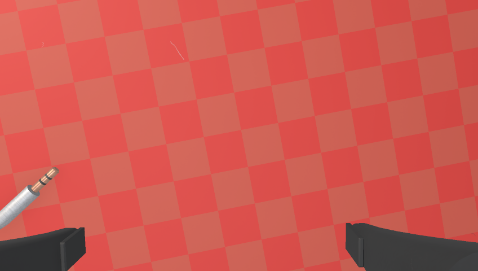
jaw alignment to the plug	0.086 m left / 0.005 m up
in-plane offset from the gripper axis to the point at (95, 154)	0.057 m left / 0.023 m up
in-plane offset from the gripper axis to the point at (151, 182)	0.032 m left / 0.010 m up
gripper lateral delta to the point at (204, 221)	0.008 m left
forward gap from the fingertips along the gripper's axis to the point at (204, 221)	0.044 m
